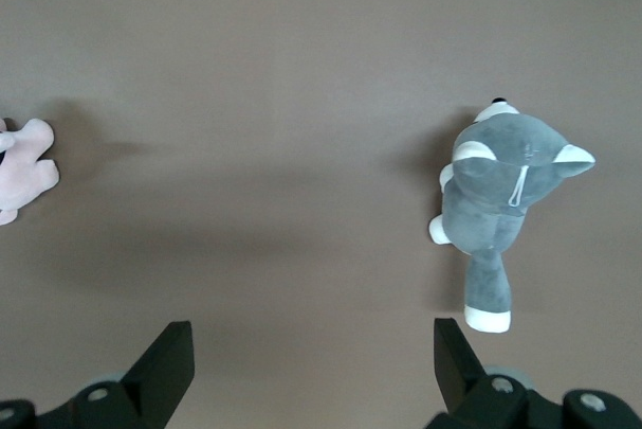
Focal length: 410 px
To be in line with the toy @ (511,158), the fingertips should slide 184 millimeters right.
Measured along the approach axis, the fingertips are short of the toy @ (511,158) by 251 millimeters.
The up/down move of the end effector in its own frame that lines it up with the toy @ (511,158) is 49 millimeters up.
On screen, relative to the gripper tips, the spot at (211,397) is lower.
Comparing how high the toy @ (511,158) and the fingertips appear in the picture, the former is higher.
